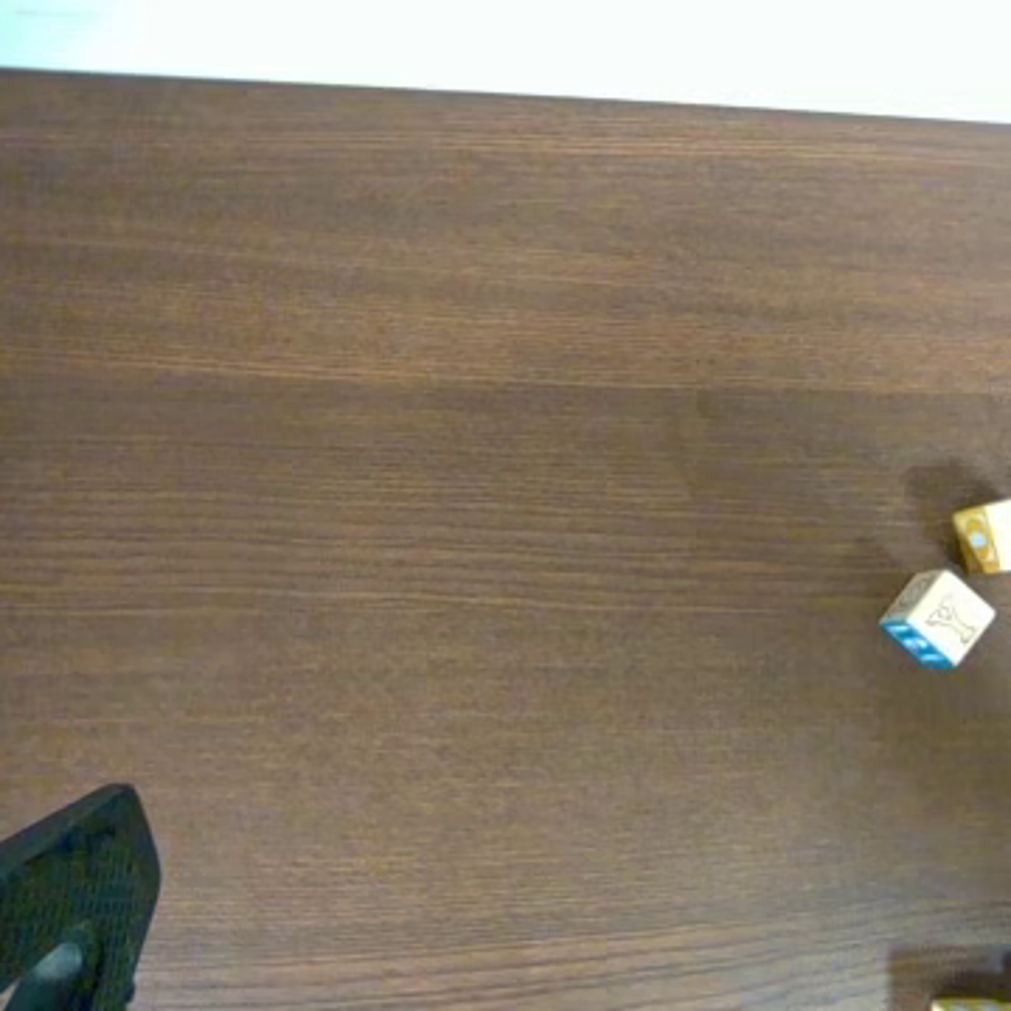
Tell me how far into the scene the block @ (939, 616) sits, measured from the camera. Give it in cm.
39.3 centimetres
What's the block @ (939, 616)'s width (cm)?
3.6 centimetres
